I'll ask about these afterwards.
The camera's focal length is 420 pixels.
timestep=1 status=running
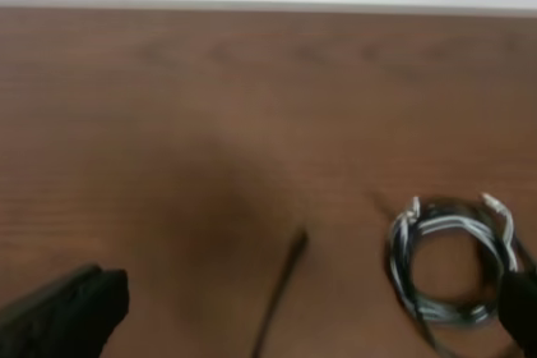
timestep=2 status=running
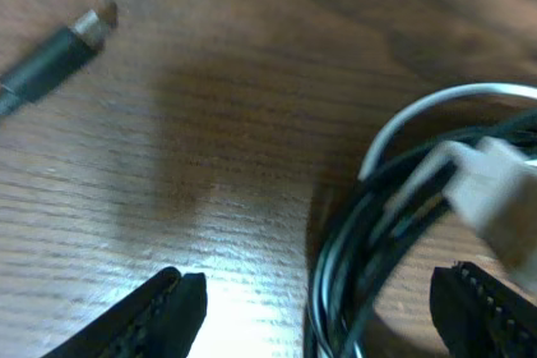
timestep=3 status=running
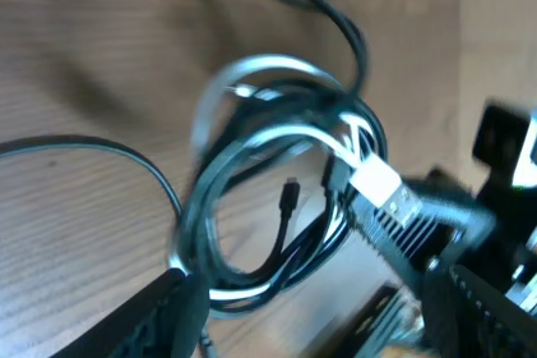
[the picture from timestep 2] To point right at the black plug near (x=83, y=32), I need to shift 2.3 inches left and 2.0 inches up.
